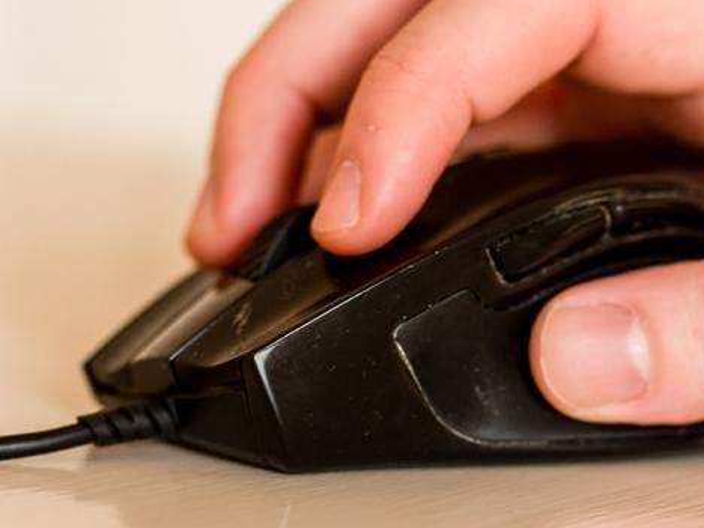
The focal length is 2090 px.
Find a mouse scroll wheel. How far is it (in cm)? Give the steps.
Pixel: (276, 244)
Opposite edges: (235, 276), (315, 211)
Size in the image = √((315 - 235)² + (276 - 211)²) = 103 px
Physical size ≈ 1.7 cm
Depth = focal length · physical size / size in the image = 2090 · 1.7 / 103 = 34.5 cm
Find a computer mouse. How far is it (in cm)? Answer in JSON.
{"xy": [435, 316], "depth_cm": 31.6}
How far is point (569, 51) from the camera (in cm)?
34.7
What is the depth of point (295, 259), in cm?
33.4
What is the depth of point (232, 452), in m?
0.316
